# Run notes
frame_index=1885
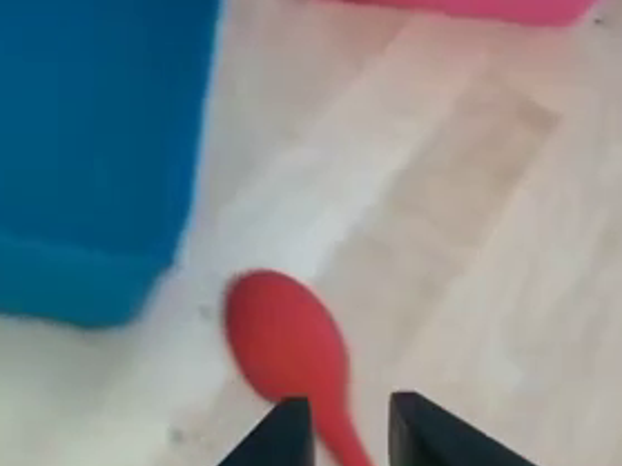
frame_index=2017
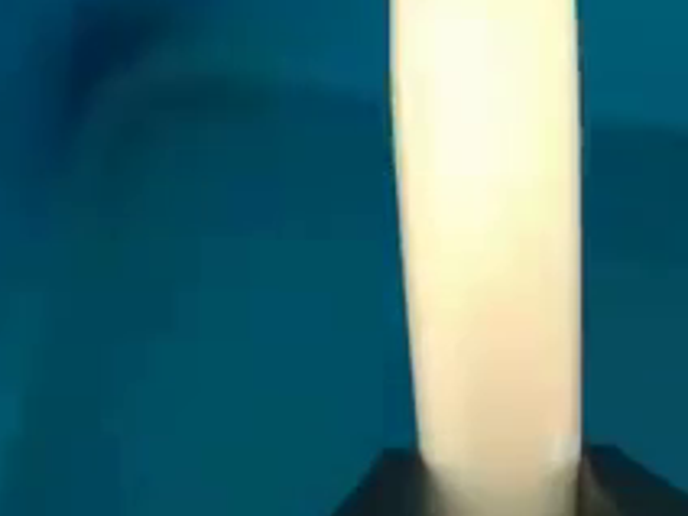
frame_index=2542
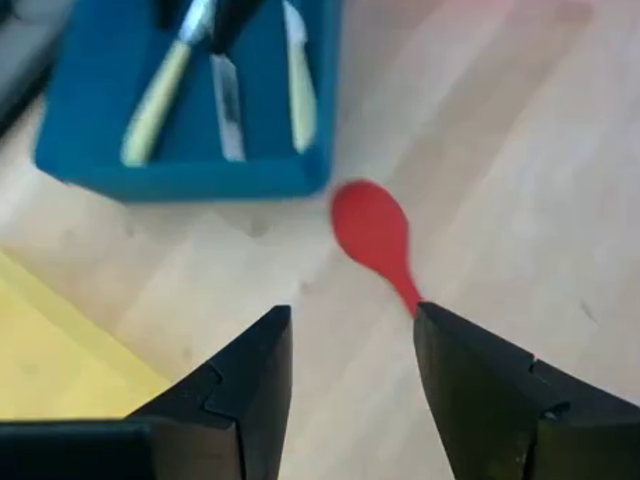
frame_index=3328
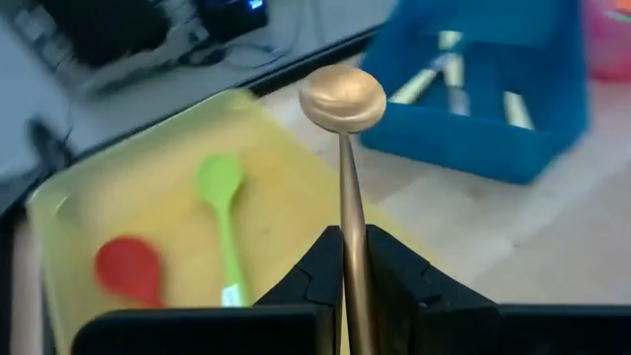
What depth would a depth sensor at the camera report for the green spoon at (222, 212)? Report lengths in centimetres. 26.1 centimetres
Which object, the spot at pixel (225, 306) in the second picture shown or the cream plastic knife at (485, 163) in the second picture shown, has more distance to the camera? the spot at pixel (225, 306) in the second picture shown
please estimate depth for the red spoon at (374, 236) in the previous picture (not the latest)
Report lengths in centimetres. 26.8 centimetres
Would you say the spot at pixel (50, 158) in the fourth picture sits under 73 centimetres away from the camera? yep
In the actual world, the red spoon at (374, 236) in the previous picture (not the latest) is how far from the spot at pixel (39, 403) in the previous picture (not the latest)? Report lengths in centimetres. 24.1 centimetres
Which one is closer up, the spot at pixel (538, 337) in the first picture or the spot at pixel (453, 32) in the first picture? the spot at pixel (538, 337) in the first picture
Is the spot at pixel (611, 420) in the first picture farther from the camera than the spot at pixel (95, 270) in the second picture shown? yep
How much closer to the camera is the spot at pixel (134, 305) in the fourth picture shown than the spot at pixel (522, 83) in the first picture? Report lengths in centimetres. 16.0 centimetres
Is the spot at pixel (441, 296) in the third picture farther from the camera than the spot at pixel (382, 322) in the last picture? yep
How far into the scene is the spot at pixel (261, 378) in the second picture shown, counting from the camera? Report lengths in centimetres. 15.5 centimetres
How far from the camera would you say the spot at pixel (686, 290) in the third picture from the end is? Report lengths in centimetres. 15.5 centimetres
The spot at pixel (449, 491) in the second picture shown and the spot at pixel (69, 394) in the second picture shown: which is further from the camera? the spot at pixel (69, 394) in the second picture shown
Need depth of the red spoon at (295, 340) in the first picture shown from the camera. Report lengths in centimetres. 26.8 centimetres
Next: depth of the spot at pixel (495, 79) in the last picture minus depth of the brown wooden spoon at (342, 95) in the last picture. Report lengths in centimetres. 21.7 centimetres
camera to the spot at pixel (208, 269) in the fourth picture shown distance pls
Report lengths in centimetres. 25.0 centimetres
